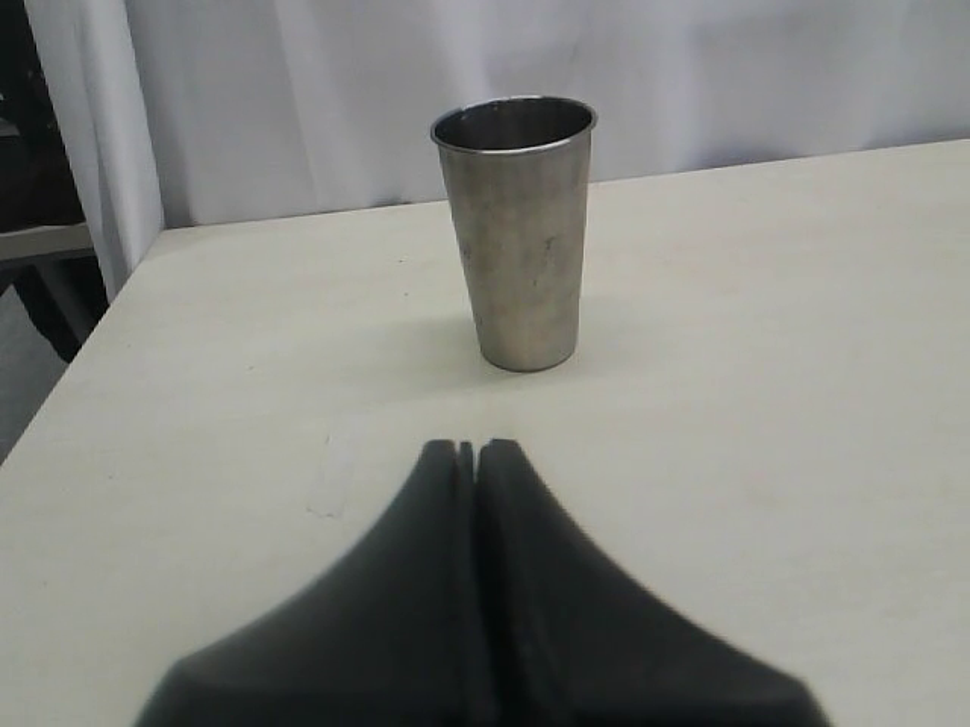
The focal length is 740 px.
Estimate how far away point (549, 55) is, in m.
0.628
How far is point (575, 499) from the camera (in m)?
0.362
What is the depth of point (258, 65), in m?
0.619
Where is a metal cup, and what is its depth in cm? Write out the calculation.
Position in the image: (517, 279)
Opposite edges: (507, 98), (567, 358)
Apparent span = sqrt((567 - 507)**2 + (358 - 98)**2) = 267 px
Actual span ~ 16.0 cm
Distance = focal length * actual span / apparent span = 740 * 16.0 / 267 = 44.3 cm
